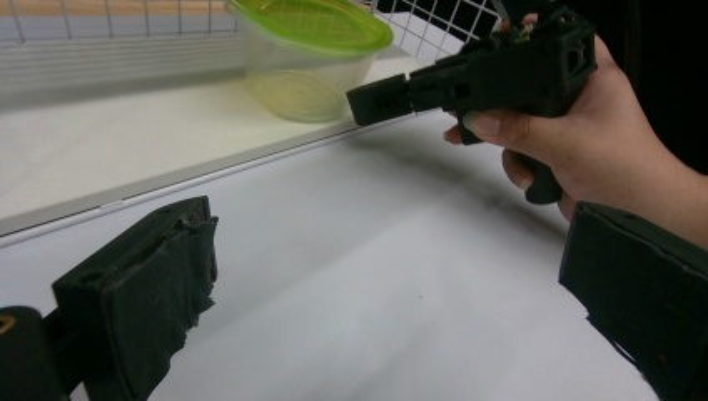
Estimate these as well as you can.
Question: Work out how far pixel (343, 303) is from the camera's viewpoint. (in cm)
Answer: The camera is 17.7 centimeters from pixel (343, 303).

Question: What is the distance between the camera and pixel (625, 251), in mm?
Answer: I'd estimate 72 millimeters.

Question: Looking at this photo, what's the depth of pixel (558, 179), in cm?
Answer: About 22.2 centimeters.

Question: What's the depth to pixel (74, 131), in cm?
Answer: About 19.1 centimeters.

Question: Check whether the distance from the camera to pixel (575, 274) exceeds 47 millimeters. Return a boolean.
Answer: true

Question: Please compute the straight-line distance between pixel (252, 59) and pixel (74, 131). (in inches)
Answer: roughly 4.4 inches

